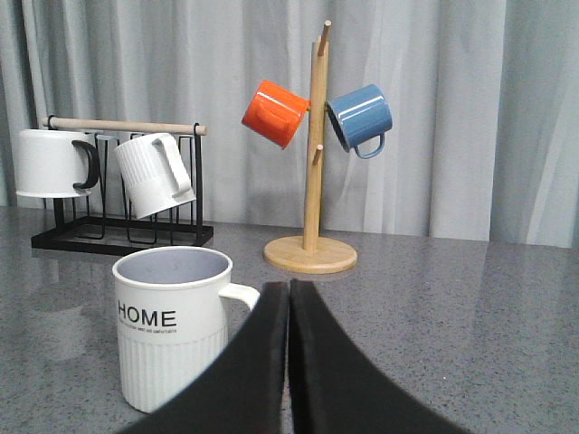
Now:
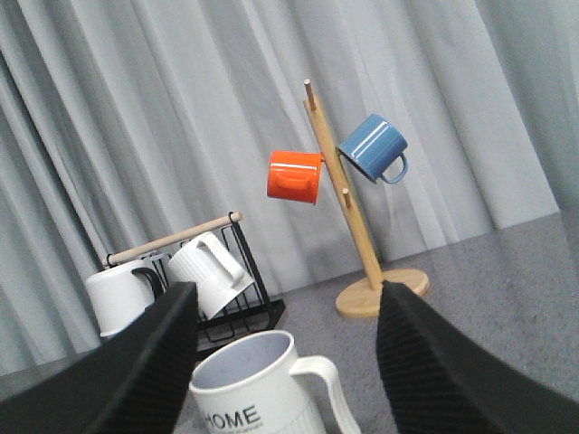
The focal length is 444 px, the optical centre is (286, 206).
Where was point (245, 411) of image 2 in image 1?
[164, 314]
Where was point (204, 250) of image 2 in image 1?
[159, 149]
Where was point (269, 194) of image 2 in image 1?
[243, 121]
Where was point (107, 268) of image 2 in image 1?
[45, 128]
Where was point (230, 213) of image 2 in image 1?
[195, 124]
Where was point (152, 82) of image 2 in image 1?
out of view
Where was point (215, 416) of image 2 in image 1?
[131, 308]
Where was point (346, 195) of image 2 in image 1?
[318, 152]
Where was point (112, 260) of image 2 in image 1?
[53, 123]
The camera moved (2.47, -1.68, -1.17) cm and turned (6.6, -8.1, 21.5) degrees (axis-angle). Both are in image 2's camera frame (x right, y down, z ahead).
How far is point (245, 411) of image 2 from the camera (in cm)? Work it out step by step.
In image 1: (164, 314)
Lens distortion: small
Corrected for the turn = (164, 314) rotated by (-6.6, 8.1, -21.5) degrees = (283, 393)
Parallax in x = 283 - 245 = 38 px
Pixels from centre = 283 - 286 = -3 px
Depth = (focal length · move right - pixels from centre · move ahead) / parallax = (444 · 2.47 - (-3) · (-1.17)) / 38 = (1096.68 - 3.51) / 38 = 1093.17 / 38 = 28.8 cm
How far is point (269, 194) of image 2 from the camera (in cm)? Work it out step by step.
In image 1: (243, 121)
Lens distortion: small
Corrected for the turn = (243, 121) rotated by (-6.6, 8.1, -21.5) degrees = (287, 182)
Parallax in x = 287 - 269 = 18 px
Pixels from centre = 287 - 286 = 1 px
Depth = (focal length · move right - pixels from centre · move ahead) / parallax = (444 · 2.47 - 1 · (-1.17)) / 18 = (1096.68 - (-1.17)) / 18 = 1097.85 / 18 = 61.0 cm
